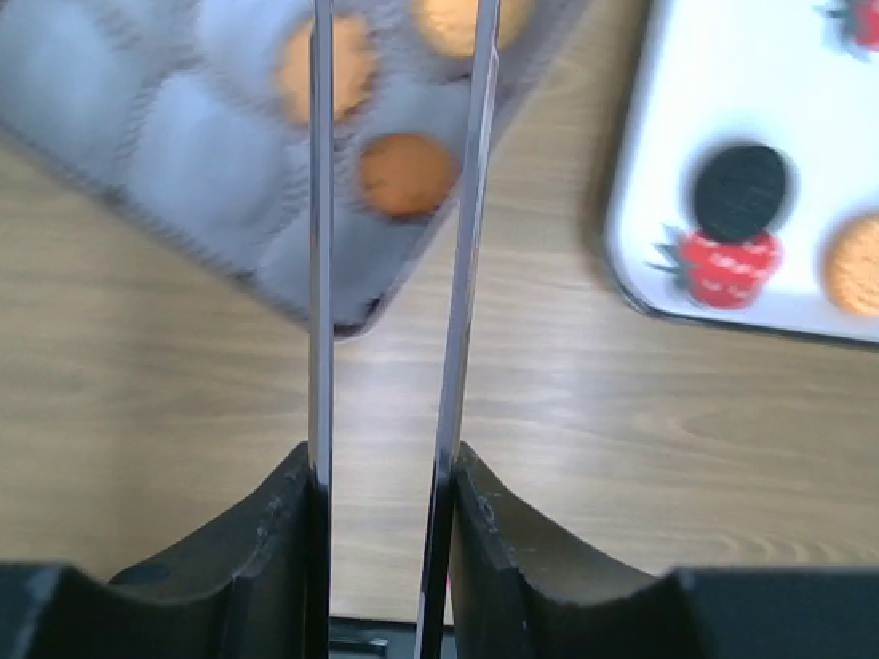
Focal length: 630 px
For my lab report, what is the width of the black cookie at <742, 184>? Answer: Approx. 0.045 m
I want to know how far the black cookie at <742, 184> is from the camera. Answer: Approx. 0.286 m
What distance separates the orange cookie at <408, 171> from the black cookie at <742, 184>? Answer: Approx. 0.157 m
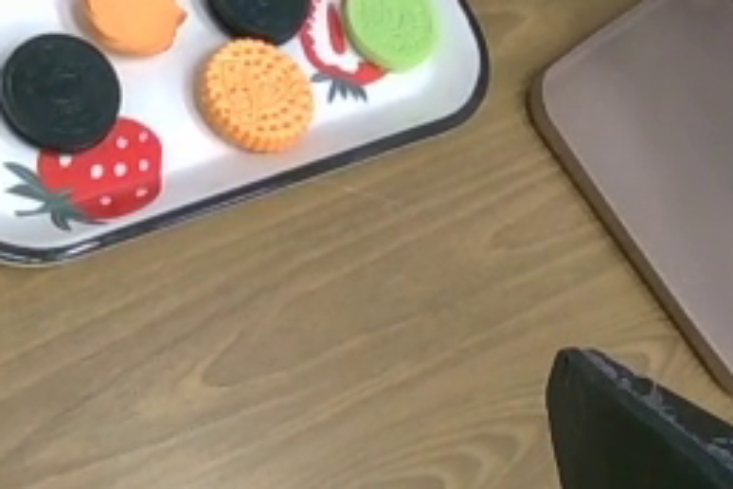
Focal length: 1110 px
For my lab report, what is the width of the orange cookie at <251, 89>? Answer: Approx. 0.046 m
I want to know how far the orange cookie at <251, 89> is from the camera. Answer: Approx. 0.447 m
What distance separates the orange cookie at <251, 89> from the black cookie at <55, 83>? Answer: Approx. 0.080 m
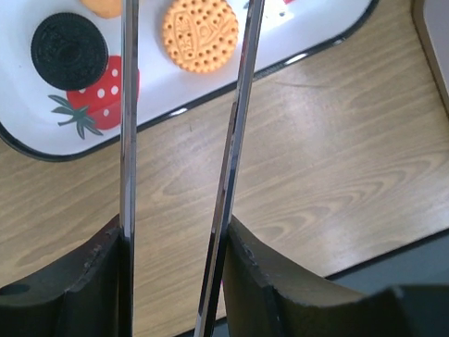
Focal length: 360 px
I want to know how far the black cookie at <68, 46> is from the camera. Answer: Approx. 0.219 m
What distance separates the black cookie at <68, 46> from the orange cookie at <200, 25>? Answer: Approx. 0.081 m
